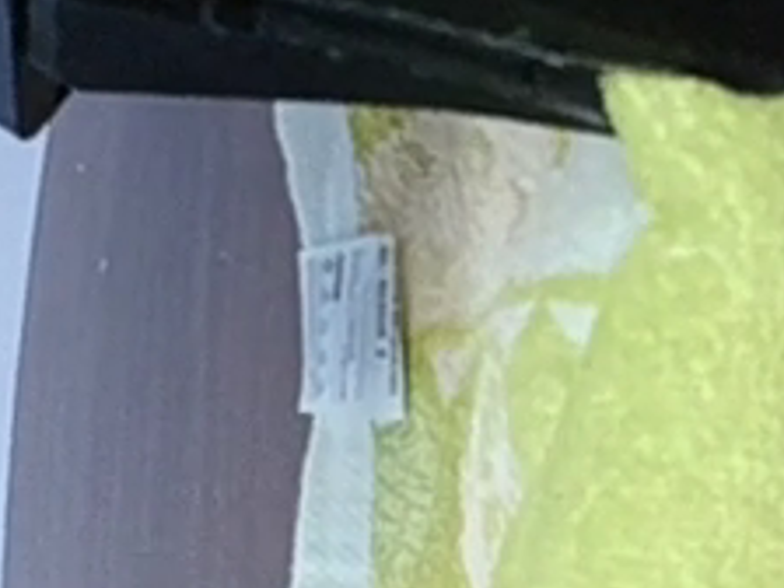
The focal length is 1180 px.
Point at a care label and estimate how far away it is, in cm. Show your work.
Location: (355, 337)
Edges: (353, 239), (353, 418)
Size in pixels = 418 - 239 = 179 px
Physical size: about 3.1 cm
Depth = focal length * physical size / size in pixels = 1180 * 3.1 / 179 = 20.4 cm
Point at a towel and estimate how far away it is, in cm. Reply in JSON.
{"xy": [628, 512], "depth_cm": 10.3}
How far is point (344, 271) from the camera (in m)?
0.205
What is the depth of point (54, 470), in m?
0.437
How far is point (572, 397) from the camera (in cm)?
11.6
